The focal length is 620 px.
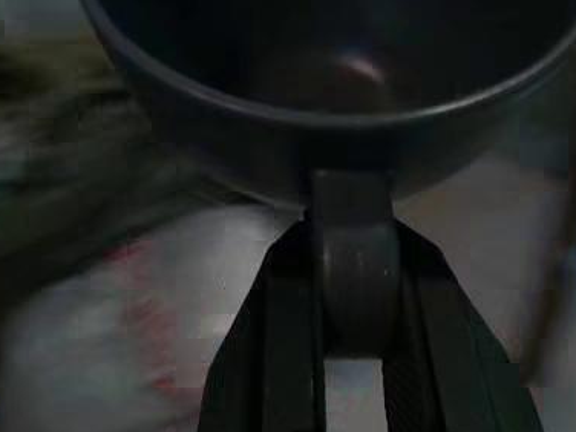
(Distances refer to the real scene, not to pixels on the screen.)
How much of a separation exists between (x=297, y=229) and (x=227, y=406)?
0.035 meters

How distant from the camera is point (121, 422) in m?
0.773

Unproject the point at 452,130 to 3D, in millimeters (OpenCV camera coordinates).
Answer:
(26, -13, 98)

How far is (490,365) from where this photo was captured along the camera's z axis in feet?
0.268

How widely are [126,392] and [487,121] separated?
0.723m

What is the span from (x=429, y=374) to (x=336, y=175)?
0.035 metres

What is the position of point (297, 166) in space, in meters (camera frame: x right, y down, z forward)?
(0.002, -0.008, 0.102)

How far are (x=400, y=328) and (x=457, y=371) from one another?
0.011 m

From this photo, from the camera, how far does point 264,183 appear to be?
11.6 centimetres

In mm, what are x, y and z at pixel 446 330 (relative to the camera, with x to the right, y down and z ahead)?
(19, 14, 78)

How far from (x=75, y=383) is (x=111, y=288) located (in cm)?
11.7

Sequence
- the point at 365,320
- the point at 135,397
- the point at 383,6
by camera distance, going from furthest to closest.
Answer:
the point at 135,397 → the point at 383,6 → the point at 365,320

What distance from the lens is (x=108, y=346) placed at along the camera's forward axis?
2.475 feet

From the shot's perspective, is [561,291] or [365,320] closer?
[365,320]

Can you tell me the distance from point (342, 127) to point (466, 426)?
44mm

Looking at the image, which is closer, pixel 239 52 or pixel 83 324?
pixel 239 52

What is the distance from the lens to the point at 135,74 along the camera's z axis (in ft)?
0.344

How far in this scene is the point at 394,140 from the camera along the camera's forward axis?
9.6cm

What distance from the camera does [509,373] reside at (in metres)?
0.088

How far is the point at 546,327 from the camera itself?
89.5 centimetres

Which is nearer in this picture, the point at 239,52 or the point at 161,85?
the point at 161,85

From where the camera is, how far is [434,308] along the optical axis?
8.2 centimetres

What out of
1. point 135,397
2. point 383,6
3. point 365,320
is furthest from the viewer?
point 135,397
